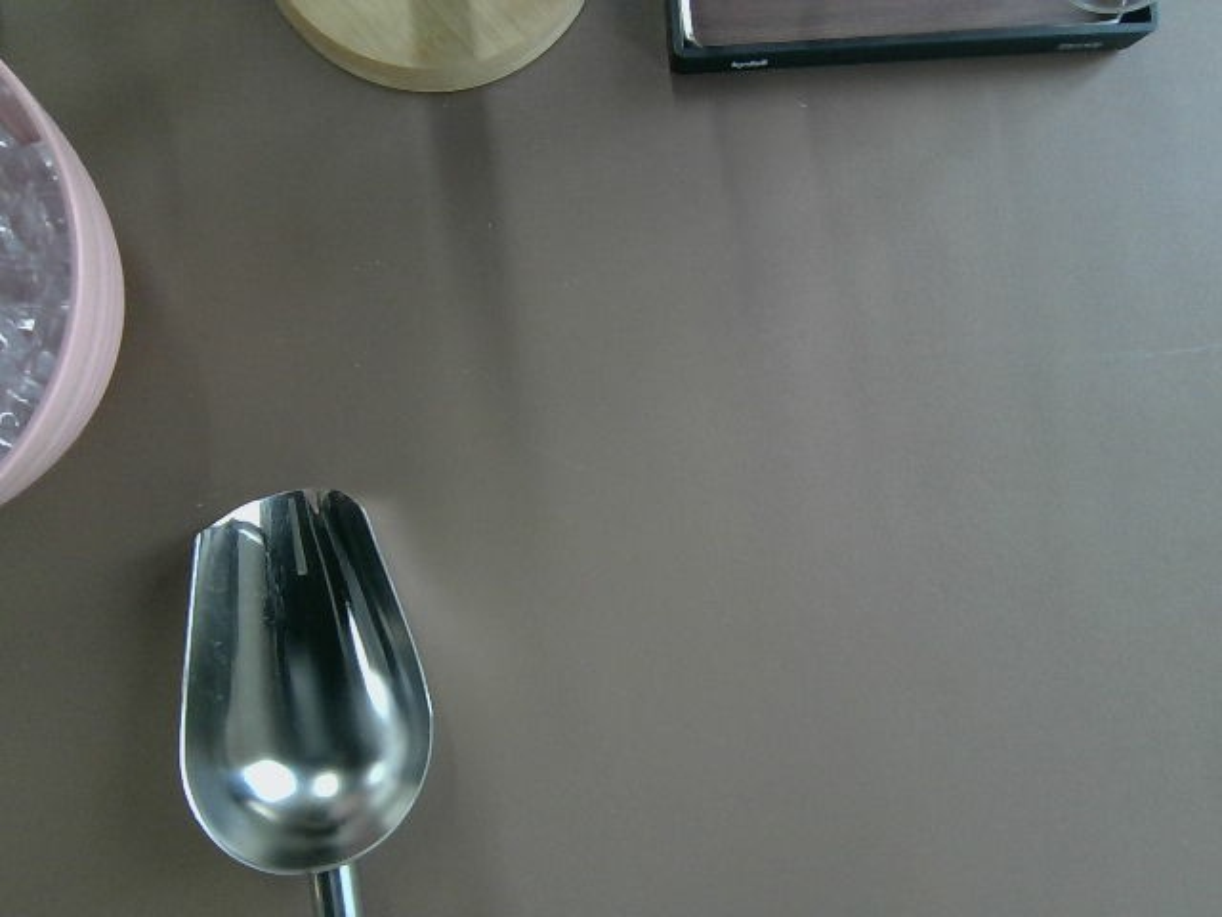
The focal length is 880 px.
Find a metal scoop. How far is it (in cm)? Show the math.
Position in the image: (308, 711)
Edge pixels: (305, 491), (305, 872)
Size in pixels = 872 − 491 = 381 px
Real size ≈ 14.7 cm
Depth = focal length × real size ÷ size in pixels = 880 × 14.7 ÷ 381 = 34.0 cm
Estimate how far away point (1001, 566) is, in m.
0.39
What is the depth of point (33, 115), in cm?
28.2
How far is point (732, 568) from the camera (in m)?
0.39
